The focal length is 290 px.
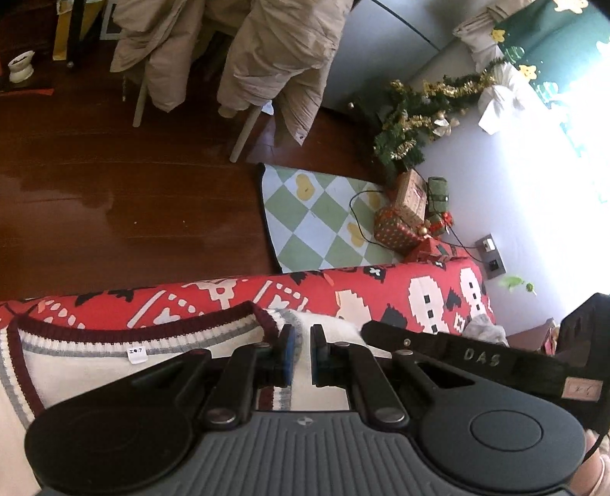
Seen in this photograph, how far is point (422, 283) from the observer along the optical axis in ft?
0.994

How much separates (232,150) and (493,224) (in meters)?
1.024

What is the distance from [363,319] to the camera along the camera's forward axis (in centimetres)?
23.9

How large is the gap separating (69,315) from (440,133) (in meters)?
1.318

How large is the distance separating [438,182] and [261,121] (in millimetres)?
741

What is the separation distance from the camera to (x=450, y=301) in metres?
0.322

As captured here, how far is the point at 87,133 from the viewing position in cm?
65.3

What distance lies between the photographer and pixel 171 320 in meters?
0.159

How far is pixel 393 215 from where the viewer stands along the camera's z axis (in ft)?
3.367

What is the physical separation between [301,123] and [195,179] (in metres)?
0.351

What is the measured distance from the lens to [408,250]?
1.065 metres

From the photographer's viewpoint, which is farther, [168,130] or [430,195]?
[430,195]

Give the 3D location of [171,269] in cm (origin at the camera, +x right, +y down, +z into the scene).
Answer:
(-33.5, 5.1, 66.3)

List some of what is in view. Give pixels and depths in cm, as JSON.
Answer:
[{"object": "blanket", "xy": [387, 289], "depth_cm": 27.0}]

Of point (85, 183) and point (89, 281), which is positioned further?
point (85, 183)

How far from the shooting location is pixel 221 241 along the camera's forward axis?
76.7 centimetres

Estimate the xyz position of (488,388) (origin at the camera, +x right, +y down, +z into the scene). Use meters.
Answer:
(0.052, 0.038, 0.061)
